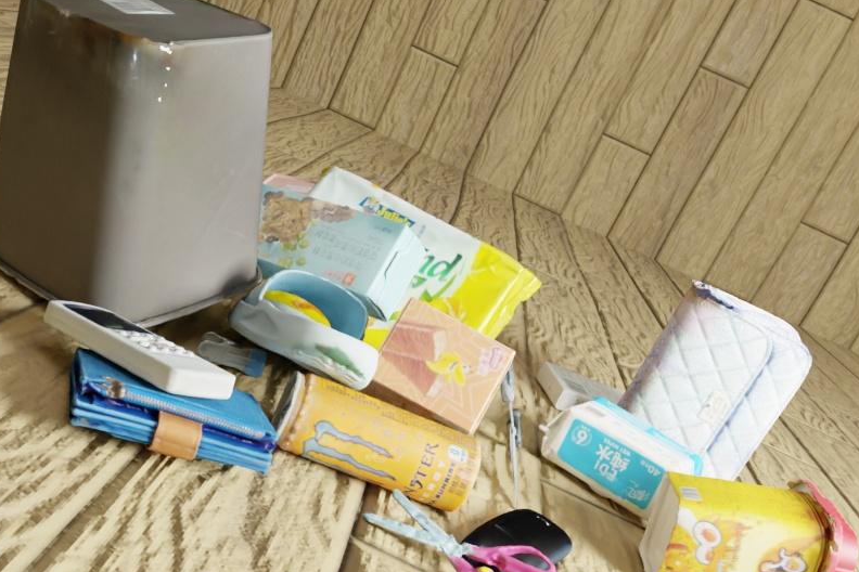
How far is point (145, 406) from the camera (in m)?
0.635
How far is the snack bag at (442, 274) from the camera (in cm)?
95.1
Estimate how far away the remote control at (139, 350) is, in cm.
66.9
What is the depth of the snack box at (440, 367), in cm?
80.4
